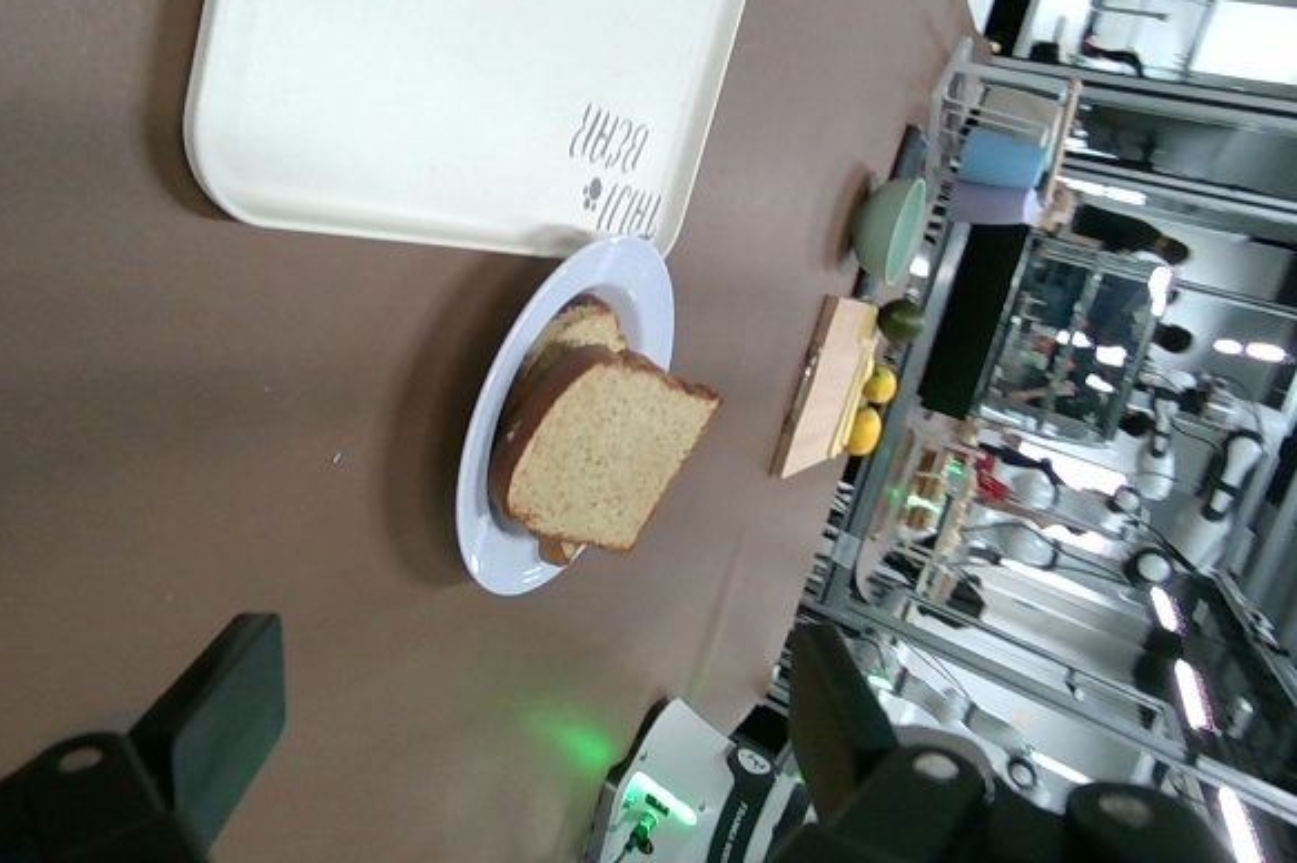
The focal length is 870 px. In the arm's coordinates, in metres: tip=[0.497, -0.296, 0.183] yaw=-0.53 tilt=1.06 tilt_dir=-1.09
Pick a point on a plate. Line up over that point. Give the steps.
Plate: at (621, 272)
Where the gripper would land: (23, 370)
Gap right in the image ≈ 0.293 m
Gap up in the image ≈ -0.094 m (measured in the arm's xy plane; from this camera angle, the point appears above the landing spot)
Image right, in the arm's axes = (cos(yaw), sin(yaw)) = (cos(-0.53), sin(-0.53)) = (0.863, -0.506)
Image up, in the arm's axes = (-sin(yaw), cos(yaw)) = (0.506, 0.863)
Move = gap right · image right + gap up · image up = 0.293 · (0.863, -0.506) + (-0.094) · (0.506, 0.863) = (0.205, -0.229) m
Goal = tip + move = (0.497, -0.296) + (0.205, -0.229) = (0.702, -0.525) m
Length of the move = √(0.205² + (-0.229)²) = 0.307 m
Lined up before the move (within 0.02 m)? 0.307 ≥ 0.02, so no
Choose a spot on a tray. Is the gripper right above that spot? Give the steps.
Tray: at (474, 5)
Where the gripper would land: (23, 370)
Gap right in the image ≈ 0.213 m
Gap up in the image ≈ 0.064 m
Image right, in the arm's axes = (cos(yaw), sin(yaw)) = (cos(-0.53), sin(-0.53)) = (0.863, -0.506)
Image up, in the arm's axes = (-sin(yaw), cos(yaw)) = (0.506, 0.863)
Move = gap right · image right + gap up · image up = 0.213 · (0.863, -0.506) + 0.064 · (0.506, 0.863) = (0.216, -0.053) m
Goal = tip + move = (0.497, -0.296) + (0.216, -0.053) = (0.713, -0.349) m
Length of the move = √(0.216² + (-0.053)²) = 0.222 m
Lined up (within 0.02 m)? 0.222 ≥ 0.02, so no
